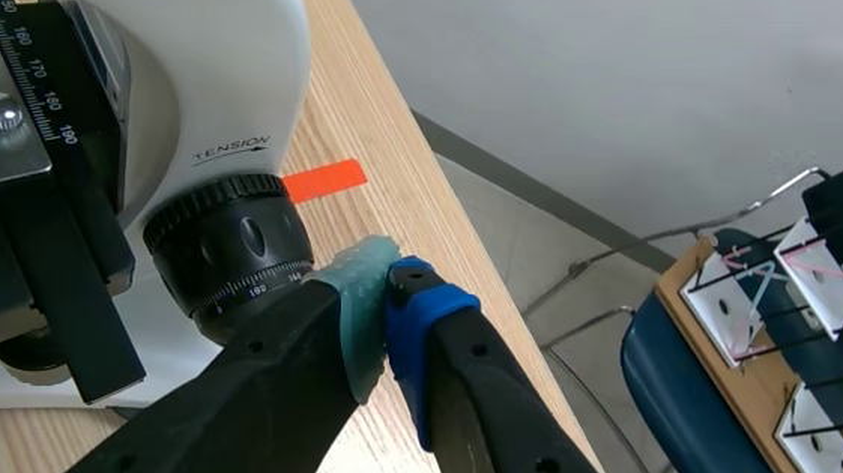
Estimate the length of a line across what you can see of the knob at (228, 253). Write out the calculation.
Physical span: about 5.5 cm
Edge pixels: (167, 288), (299, 215)
Span in the image = sqrt((299 - 167)^2 + (288 - 215)^2) = 151 px
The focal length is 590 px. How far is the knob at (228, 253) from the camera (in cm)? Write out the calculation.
Distance from the camera = focal length * physical span / span in the image = 590 * 5.5 / 151 = 21.5 cm
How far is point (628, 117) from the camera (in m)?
1.217
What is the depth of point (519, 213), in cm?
153.6
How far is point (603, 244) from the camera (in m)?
1.622
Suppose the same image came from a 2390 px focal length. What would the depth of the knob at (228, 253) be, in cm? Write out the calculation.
Distance from the camera = focal length * physical span / span in the image = 2390 * 5.5 / 151 = 87.1 cm
